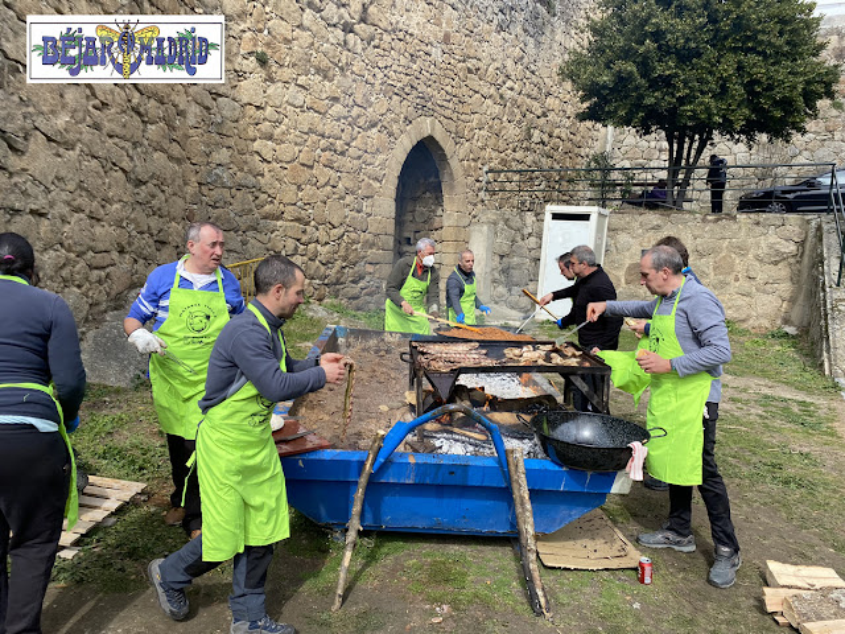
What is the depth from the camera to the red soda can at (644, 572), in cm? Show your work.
Opposite edges: (645, 556), (645, 584)
Actual size across the view ≈ 16.5 cm
Size in the image = 584 - 556 = 28 px
Focal length ≈ 590 px
Depth = focal length * actual size / size in the image = 590 * 16.5 / 28 = 347.7 cm
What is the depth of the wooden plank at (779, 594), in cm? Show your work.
Opposite edges: (762, 588), (808, 590)
Actual size across the view ≈ 25.2 cm
Size in the image = sqrt((808 - 762)^2 + (590 - 588)^2) = 46 px
Depth = focal length * actual size / size in the image = 590 * 25.2 / 46 = 323.2 cm
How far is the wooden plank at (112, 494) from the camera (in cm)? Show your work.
Opposite edges: (84, 490), (133, 496)
Actual size across the view ≈ 33.3 cm
Size in the image = sqrt((133 - 84)^2 + (496 - 490)^2) = 49 px
Depth = focal length * actual size / size in the image = 590 * 33.3 / 49 = 401.0 cm
